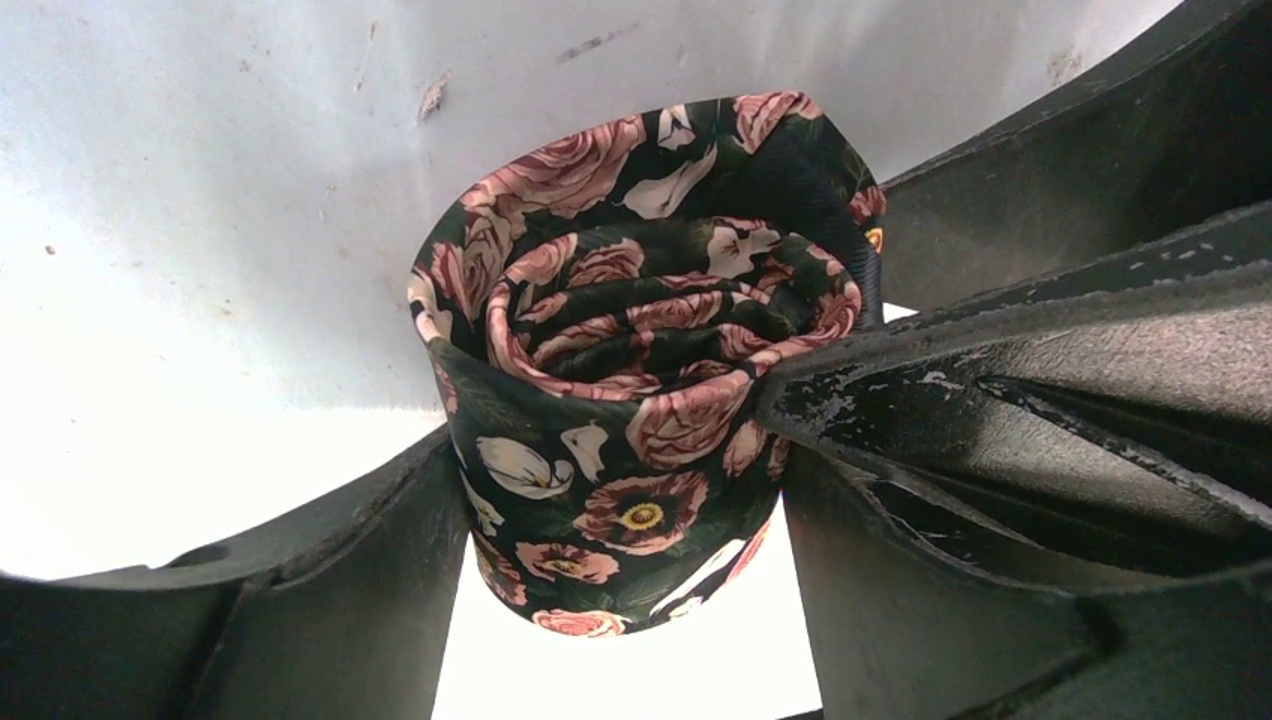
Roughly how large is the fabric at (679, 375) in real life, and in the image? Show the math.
True size ≈ 9.5 cm
Edges: (612, 122), (732, 576)
Size in pixels = √((732 - 612)² + (576 - 122)²) = 470 px
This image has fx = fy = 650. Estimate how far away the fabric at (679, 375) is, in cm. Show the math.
Distance from the camera = focal length · true size / size in pixels = 650 · 9.5 / 470 = 13.1 cm
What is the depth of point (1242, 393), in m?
0.077
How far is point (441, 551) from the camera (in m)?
0.119
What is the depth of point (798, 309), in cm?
12.9
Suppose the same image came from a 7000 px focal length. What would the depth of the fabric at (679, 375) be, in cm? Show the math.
Distance from the camera = focal length · true size / size in pixels = 7000 · 9.5 / 470 = 141.5 cm
